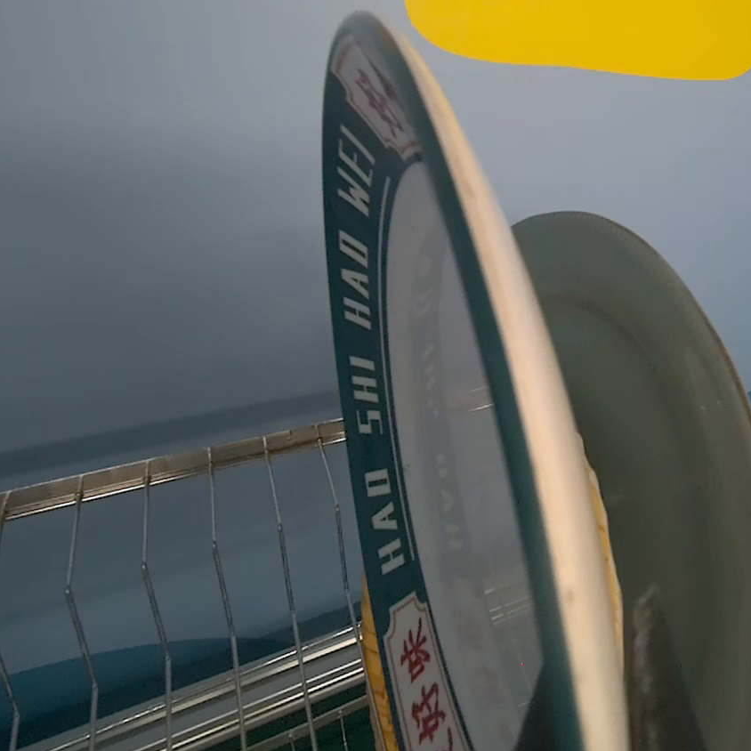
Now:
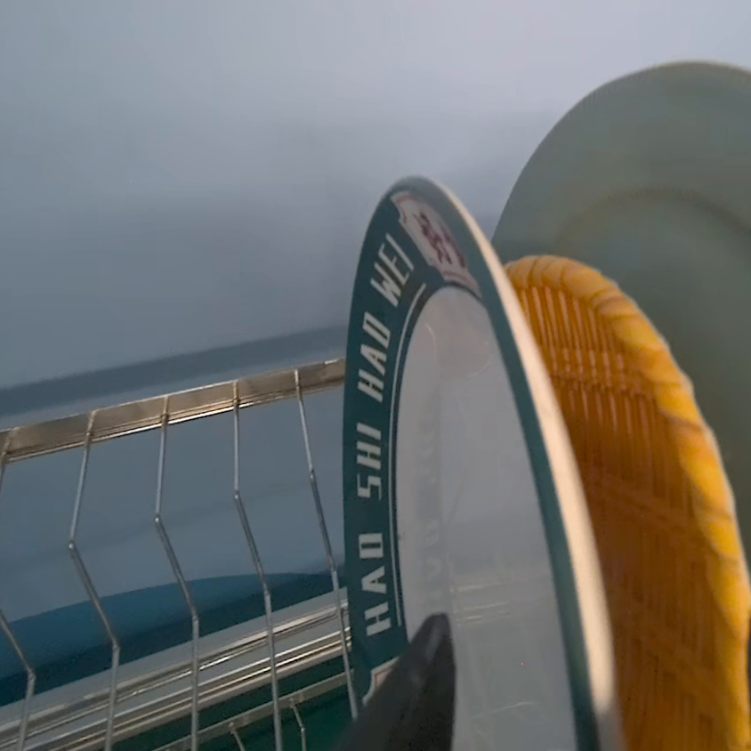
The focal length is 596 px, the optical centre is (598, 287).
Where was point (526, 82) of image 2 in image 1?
hidden
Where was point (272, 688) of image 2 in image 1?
[241, 738]
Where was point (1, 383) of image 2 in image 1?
[19, 446]
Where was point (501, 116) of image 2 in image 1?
hidden
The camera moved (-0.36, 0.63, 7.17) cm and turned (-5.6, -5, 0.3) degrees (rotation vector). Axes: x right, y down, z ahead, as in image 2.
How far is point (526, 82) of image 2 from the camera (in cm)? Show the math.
In image 1: hidden, so can't triangulate
Depth by eye ~ 29.9 cm
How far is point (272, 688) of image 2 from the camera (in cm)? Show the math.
In image 1: (241, 738)
Lens distortion: small, but non-square pixels can throw off triangulation
Depth by eye ~ 38.0 cm
